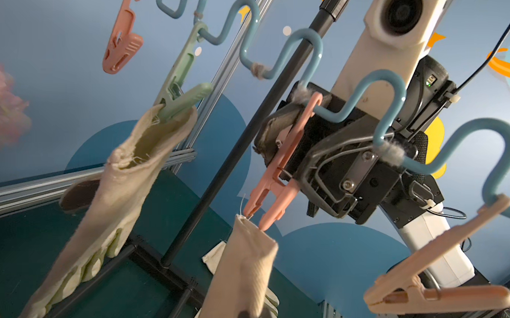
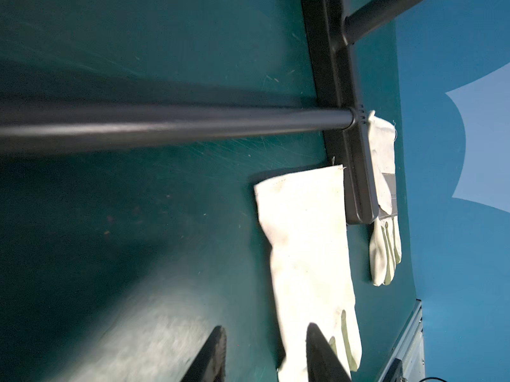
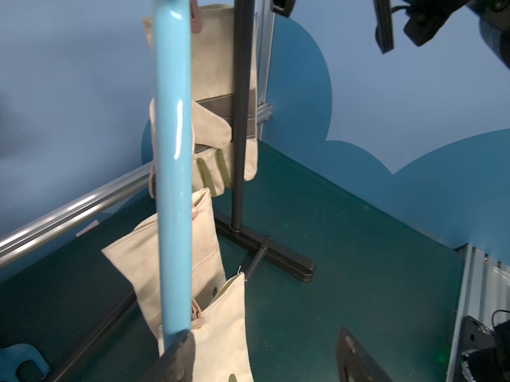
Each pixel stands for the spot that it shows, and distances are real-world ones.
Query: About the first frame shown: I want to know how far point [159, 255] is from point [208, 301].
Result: 49.5 cm
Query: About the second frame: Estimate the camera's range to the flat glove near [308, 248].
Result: 19.9 cm.
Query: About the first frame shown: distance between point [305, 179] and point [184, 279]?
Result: Around 50.9 cm, point to point.
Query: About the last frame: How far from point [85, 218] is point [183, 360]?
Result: 48.2 cm or so.
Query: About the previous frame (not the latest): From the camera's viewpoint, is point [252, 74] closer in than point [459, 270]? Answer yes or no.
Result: yes
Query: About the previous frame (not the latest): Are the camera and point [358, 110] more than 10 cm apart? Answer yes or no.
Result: yes
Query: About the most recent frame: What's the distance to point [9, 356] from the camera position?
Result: 31.5 cm, roughly.
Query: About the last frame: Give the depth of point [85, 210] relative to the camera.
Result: Approximately 45.0 cm.
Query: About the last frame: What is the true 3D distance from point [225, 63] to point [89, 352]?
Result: Looks like 43.7 cm.
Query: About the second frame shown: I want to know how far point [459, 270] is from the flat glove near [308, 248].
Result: Looks like 51.2 cm.
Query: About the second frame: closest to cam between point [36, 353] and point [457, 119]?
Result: It's point [36, 353].
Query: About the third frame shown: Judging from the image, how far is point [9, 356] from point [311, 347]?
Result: Roughly 46.1 cm in a straight line.
